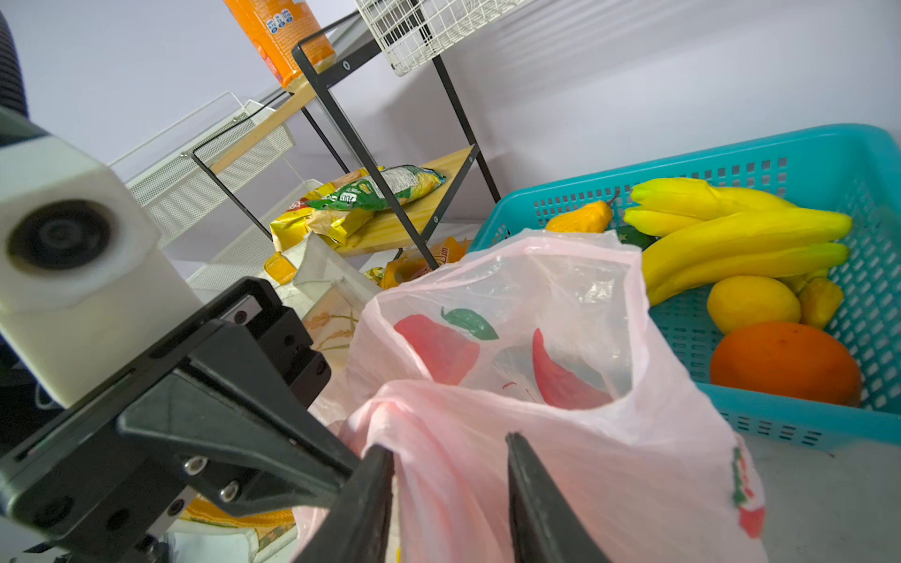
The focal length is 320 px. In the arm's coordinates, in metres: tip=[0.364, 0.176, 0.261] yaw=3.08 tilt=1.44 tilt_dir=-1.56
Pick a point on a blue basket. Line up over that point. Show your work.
Blue basket: at (780, 161)
Spot straight below the gripper: (441, 453)
Gap right in the image ~ 0.283 m
Gap up in the image ~ 0.244 m
Image right, in the arm's axes = (cos(yaw), sin(yaw)) = (cos(3.08), sin(3.08)) = (-0.998, 0.062)
Image up, in the arm's axes = (-sin(yaw), cos(yaw)) = (-0.062, -0.998)
Move = gap right * image right + gap up * image up = 0.283 * (-0.998, 0.062) + 0.244 * (-0.062, -0.998) = (-0.298, -0.226) m
Target = tip + move = (0.364, 0.176) + (-0.298, -0.226) = (0.066, -0.050) m
Distance to move = sqrt((-0.298)**2 + (-0.226)**2) = 0.374 m
Lined up before the move (within 0.02 m)? 0.374 >= 0.02, so no
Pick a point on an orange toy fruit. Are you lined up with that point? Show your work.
Orange toy fruit: at (777, 358)
Spot straight below the gripper: (441, 453)
Gap right in the image ~ 0.167 m
Gap up in the image ~ 0.090 m
Image right, in the arm's axes = (cos(yaw), sin(yaw)) = (cos(3.08), sin(3.08)) = (-0.998, 0.062)
Image up, in the arm's axes = (-sin(yaw), cos(yaw)) = (-0.062, -0.998)
Move = gap right * image right + gap up * image up = 0.167 * (-0.998, 0.062) + 0.090 * (-0.062, -0.998) = (-0.172, -0.079) m
Target = tip + move = (0.364, 0.176) + (-0.172, -0.079) = (0.192, 0.097) m
Distance to move = sqrt((-0.172)**2 + (-0.079)**2) = 0.189 m
Lined up (within 0.02 m)? 0.189 >= 0.02, so no
